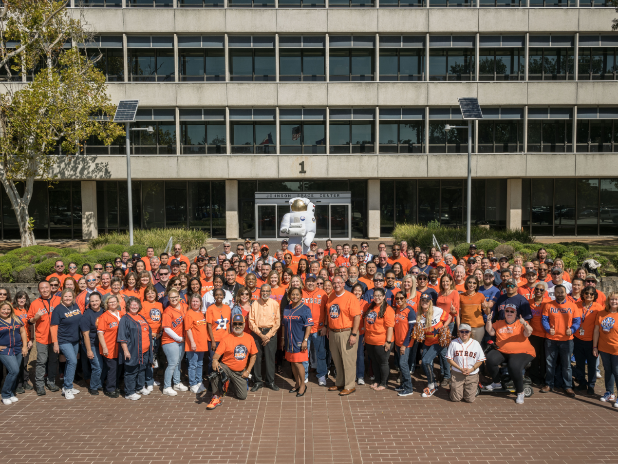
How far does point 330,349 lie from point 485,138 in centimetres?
2241

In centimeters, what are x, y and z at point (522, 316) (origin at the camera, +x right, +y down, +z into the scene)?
(321, 127, 730)

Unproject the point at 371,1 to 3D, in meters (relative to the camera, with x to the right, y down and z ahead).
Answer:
(3.41, -12.51, 26.12)

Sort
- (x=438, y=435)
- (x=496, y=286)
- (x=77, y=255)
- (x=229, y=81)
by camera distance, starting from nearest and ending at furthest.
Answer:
(x=438, y=435) → (x=496, y=286) → (x=77, y=255) → (x=229, y=81)

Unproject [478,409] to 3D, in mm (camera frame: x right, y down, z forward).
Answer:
(2341, 2441, 6660)

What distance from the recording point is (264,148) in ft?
85.7

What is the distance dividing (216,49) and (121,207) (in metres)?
10.4

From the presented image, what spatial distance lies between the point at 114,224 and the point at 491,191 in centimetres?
2186

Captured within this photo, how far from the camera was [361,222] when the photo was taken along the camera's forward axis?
27.6 m

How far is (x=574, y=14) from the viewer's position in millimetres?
25962

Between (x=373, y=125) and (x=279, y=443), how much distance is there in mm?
22524

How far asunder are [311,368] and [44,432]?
13.4 ft

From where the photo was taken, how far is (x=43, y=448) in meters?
5.62

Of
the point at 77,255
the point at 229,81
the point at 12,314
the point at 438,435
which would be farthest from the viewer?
the point at 229,81

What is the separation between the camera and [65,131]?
65.9 feet

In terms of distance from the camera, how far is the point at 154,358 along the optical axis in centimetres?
767

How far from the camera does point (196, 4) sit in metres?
25.7

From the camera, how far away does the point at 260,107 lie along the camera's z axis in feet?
84.8

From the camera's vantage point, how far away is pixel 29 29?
65.6ft

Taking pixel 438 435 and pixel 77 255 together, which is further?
pixel 77 255

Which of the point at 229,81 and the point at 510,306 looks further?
the point at 229,81

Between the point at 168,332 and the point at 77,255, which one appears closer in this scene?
the point at 168,332

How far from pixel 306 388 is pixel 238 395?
42.9 inches
